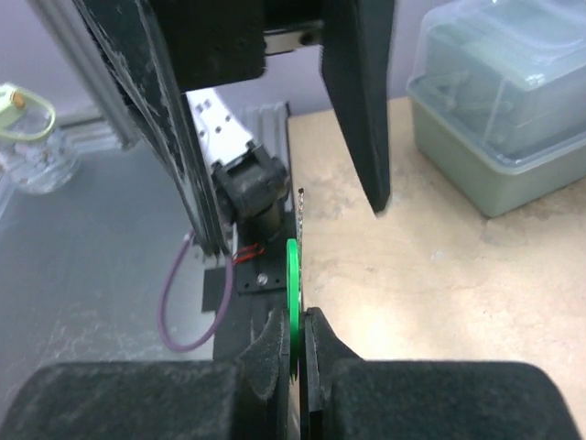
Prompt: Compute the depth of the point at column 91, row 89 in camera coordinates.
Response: 26.6 inches

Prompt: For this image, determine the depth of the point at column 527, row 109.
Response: 15.7 inches

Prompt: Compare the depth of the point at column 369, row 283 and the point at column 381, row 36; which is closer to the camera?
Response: the point at column 381, row 36

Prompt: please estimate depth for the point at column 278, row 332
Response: 4.4 inches

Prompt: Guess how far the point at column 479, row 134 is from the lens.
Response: 18.1 inches

